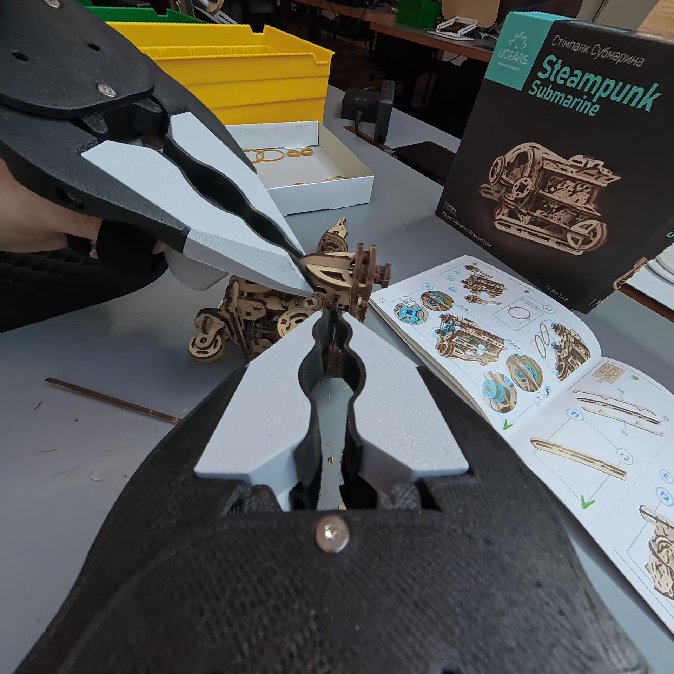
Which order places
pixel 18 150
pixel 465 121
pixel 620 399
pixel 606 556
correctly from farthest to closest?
pixel 465 121, pixel 620 399, pixel 606 556, pixel 18 150

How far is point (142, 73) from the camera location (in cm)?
12.5

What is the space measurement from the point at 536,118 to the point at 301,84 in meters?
0.34

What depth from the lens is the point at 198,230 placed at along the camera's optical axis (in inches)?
4.52

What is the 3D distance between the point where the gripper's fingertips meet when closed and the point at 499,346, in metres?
0.15

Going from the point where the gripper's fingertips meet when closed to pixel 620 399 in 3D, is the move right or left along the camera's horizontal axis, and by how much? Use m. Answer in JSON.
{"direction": "right", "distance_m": 0.209}

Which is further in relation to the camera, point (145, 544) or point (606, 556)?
point (606, 556)

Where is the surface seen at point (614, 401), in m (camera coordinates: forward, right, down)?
(0.206, 0.202, 0.047)

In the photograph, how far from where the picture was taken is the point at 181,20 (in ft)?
1.96

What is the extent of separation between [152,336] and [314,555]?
22.3cm

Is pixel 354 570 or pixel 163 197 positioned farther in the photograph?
pixel 163 197

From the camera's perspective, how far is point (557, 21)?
0.668 ft

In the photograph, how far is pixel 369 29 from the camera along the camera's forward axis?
1737 millimetres

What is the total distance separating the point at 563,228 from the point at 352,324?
251 mm

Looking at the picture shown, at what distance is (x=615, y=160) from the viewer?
20.6 cm

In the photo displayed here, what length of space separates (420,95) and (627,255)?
2983 mm

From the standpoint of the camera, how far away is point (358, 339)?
0.358 ft

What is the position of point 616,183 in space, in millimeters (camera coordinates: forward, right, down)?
(211, 208, -114)

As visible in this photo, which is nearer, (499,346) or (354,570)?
(354,570)

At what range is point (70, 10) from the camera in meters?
0.12

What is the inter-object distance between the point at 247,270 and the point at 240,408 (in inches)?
2.88

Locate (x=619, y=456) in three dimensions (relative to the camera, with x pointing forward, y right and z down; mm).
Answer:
(182, 182, 77)

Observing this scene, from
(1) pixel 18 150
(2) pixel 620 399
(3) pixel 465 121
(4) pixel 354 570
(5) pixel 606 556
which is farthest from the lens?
(3) pixel 465 121

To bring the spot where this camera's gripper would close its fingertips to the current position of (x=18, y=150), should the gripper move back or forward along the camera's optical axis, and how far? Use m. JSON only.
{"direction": "back", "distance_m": 0.064}

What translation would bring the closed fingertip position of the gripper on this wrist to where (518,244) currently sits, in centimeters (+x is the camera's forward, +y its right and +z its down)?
(13.6, 18.7, -8.1)

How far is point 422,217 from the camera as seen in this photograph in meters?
0.35

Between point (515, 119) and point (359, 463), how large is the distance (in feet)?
1.05
